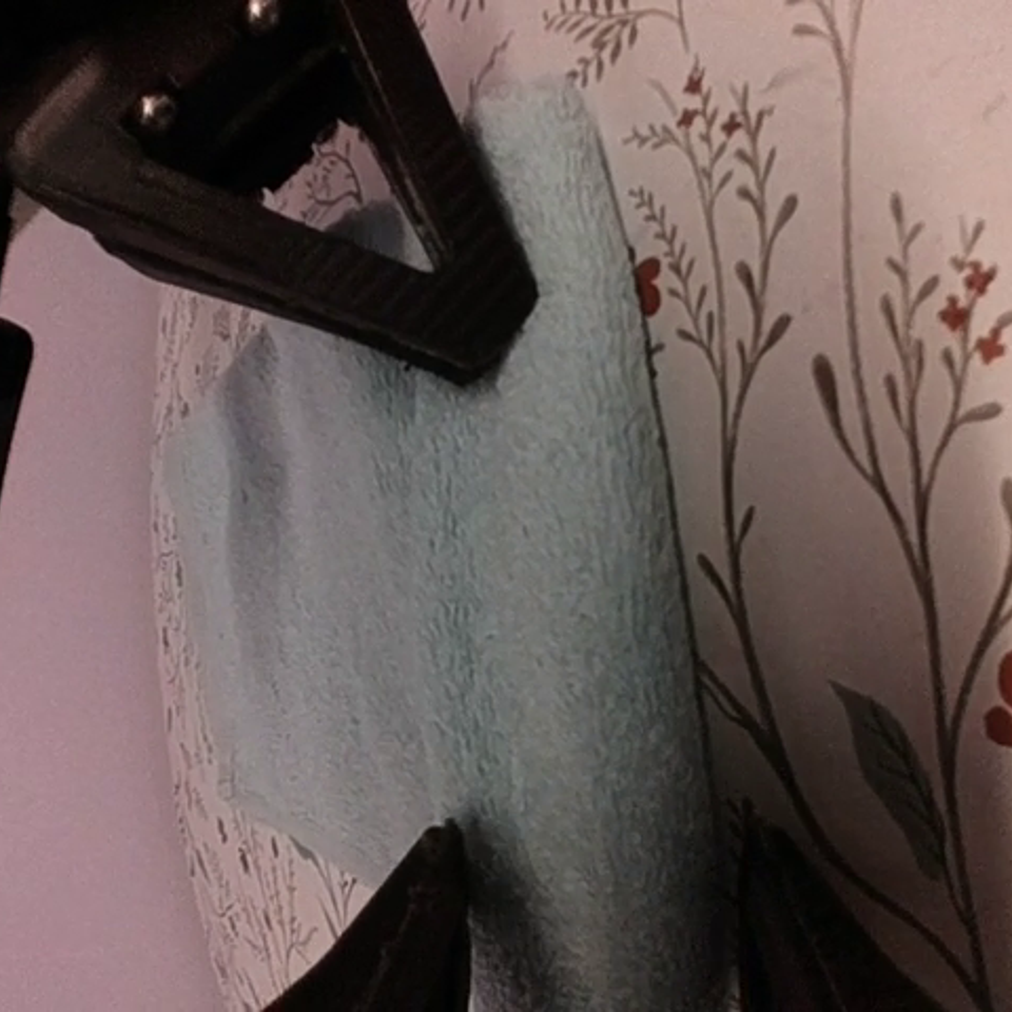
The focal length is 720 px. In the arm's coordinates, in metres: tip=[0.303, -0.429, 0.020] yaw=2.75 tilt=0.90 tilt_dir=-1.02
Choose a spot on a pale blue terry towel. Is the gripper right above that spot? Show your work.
Pale blue terry towel: at (433, 589)
Where the gripper would land: (605, 859)
Error right in the image ≈ -0.030 m
Error up in the image ≈ 0.037 m
Image right, in the arm's axes = (cos(yaw), sin(yaw)) = (cos(2.75), sin(2.75)) = (-0.924, 0.382)
Image up, in the arm's axes = (-sin(yaw), cos(yaw)) = (-0.382, -0.924)
Move = error right * image right + error up * image up = -0.030 * (-0.924, 0.382) + 0.037 * (-0.382, -0.924) = (0.014, -0.046) m
Target = tip + move = (0.303, -0.429) + (0.014, -0.046) = (0.317, -0.475) m
Length of the move = sqrt(0.014^2 + (-0.046)^2) = 0.048 m
Lined up (within 0.02 m)? 0.048 >= 0.02, so no
